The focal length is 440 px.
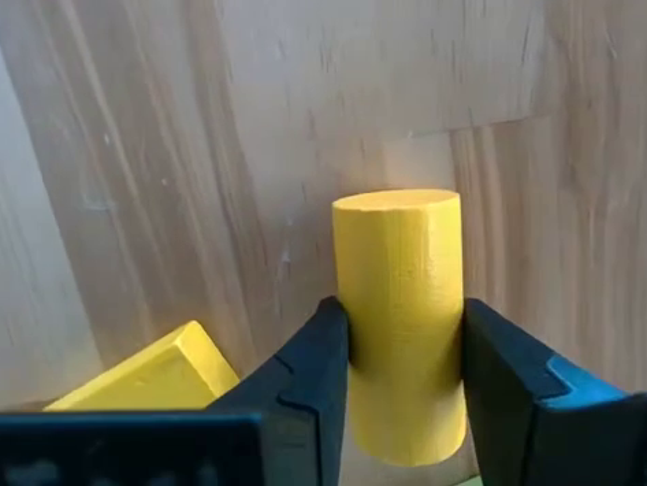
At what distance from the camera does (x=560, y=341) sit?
12.2cm

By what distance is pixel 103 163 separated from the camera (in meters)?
0.118

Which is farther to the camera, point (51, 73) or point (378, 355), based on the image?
point (51, 73)

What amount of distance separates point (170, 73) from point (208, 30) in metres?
0.014

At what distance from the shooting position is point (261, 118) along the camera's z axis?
4.47 inches

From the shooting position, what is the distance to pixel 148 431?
36 millimetres

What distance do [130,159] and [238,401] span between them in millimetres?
80

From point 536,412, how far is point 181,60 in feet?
0.353

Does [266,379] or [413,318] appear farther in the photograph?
[413,318]

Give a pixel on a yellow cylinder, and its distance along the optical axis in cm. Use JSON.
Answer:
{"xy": [398, 243], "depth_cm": 8.7}

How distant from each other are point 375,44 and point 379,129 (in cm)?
2.0

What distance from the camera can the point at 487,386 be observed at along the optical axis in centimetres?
7.1

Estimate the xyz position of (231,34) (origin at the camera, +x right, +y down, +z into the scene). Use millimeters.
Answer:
(-22, -51, 110)

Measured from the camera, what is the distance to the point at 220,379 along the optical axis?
120 millimetres

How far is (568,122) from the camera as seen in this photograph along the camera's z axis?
0.358 ft

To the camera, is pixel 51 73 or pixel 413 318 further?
pixel 51 73

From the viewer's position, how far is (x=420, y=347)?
90 millimetres

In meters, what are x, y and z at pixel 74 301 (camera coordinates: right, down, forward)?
(-0.068, 0.016, 0.127)
